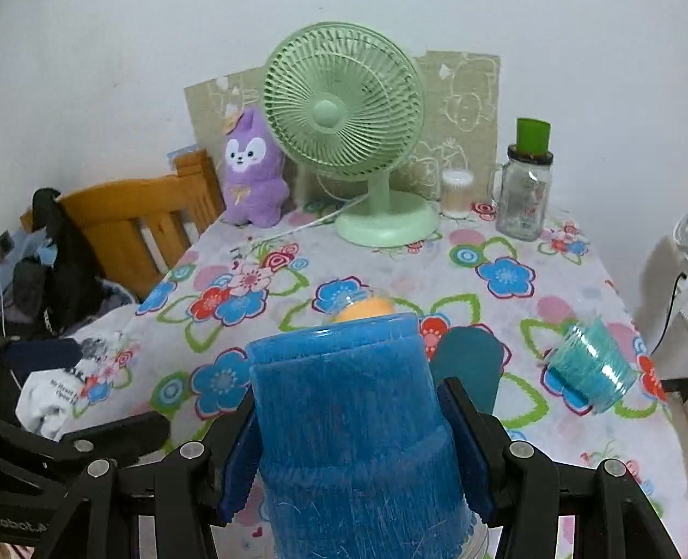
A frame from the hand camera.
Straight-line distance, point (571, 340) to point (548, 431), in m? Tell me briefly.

Around 0.086 m.

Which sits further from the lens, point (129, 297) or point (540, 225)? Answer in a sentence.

I think point (129, 297).

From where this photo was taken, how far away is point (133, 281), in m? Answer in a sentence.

It's about 0.900 m away.

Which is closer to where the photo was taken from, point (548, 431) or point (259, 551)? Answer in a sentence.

Point (259, 551) is nearer.

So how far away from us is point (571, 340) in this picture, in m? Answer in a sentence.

I'd say 0.247 m.

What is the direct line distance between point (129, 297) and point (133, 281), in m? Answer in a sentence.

That's roughly 0.053 m.

